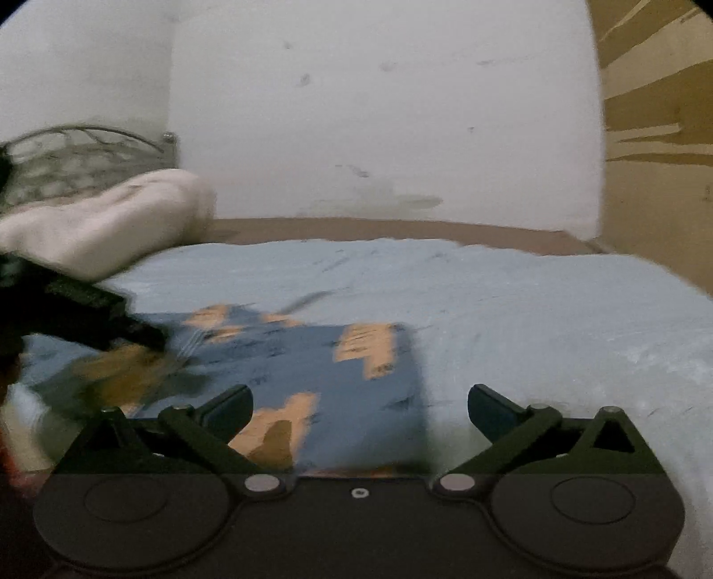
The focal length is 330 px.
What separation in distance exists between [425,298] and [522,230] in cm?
104.8

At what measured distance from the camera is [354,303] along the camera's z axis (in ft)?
1.299

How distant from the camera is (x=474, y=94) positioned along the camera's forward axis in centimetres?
112.2

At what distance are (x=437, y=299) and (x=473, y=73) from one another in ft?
4.109

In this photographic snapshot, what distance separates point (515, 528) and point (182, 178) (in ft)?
3.755

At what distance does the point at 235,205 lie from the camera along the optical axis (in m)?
1.664

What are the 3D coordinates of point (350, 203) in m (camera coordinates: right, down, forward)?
(-0.049, -0.470, 1.479)

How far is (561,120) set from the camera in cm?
103.8

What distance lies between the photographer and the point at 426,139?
126.5 cm

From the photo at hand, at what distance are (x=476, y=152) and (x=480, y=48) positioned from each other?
494 millimetres

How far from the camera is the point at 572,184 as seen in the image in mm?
1126

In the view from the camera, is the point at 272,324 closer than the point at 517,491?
No

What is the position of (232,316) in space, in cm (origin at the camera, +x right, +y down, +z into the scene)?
(-13.5, 1.1, 33.1)

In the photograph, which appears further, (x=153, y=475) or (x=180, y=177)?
(x=180, y=177)

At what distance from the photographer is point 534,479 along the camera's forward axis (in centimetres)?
5.1

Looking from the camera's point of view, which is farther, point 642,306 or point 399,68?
point 399,68

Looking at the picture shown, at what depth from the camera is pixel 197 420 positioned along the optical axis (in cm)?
8.7

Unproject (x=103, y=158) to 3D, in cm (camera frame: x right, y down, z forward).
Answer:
(-130.7, -75.1, 118.1)

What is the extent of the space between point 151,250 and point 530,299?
85.5 centimetres

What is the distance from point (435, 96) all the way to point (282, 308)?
49.38 inches

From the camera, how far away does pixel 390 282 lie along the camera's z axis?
1.461 feet

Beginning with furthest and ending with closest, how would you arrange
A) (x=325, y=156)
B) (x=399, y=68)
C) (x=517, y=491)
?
(x=325, y=156)
(x=399, y=68)
(x=517, y=491)

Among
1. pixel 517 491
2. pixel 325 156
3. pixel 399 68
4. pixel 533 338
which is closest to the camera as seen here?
pixel 517 491
